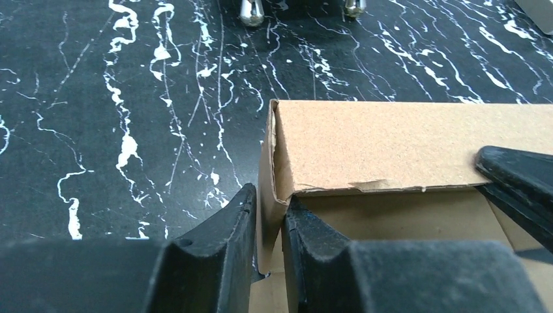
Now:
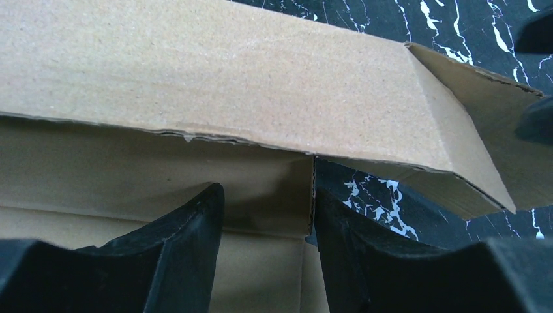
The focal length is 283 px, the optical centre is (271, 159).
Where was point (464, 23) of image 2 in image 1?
[463, 75]
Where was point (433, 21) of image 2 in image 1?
[441, 79]
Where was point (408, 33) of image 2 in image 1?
[426, 93]
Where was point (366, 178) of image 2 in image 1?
hidden
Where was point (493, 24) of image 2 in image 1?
[485, 70]
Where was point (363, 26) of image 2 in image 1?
[392, 96]
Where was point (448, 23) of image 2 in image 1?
[452, 77]
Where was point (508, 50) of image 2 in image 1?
[505, 86]
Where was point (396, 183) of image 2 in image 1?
hidden
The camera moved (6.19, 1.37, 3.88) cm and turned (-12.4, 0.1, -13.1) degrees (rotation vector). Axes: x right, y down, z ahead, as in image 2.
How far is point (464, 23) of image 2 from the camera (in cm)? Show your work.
Same point in image 1: (463, 75)
Lens distortion: small
With the camera's turn undone = (463, 75) rotated by (12.4, -0.1, 13.1) degrees = (499, 55)
Disparity in x = 499 - 464 = 35 px
Pixels from centre = 499 - 271 = 228 px
Depth = (focal length · move right - pixels from centre · move ahead) / disparity = (283 · 6.19 - 228 · 3.88) / 35 = (1751.77 - 884.64) / 35 = 867.13 / 35 = 24.8 cm
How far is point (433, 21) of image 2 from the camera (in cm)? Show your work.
Same point in image 1: (441, 79)
Lens distortion: small
With the camera's turn undone = (441, 79) rotated by (12.4, -0.1, 13.1) degrees = (475, 54)
Disparity in x = 475 - 433 = 42 px
Pixels from centre = 475 - 271 = 204 px
Depth = (focal length · move right - pixels from centre · move ahead) / disparity = (283 · 6.19 - 204 · 3.88) / 42 = (1751.77 - 791.52) / 42 = 960.25 / 42 = 22.9 cm
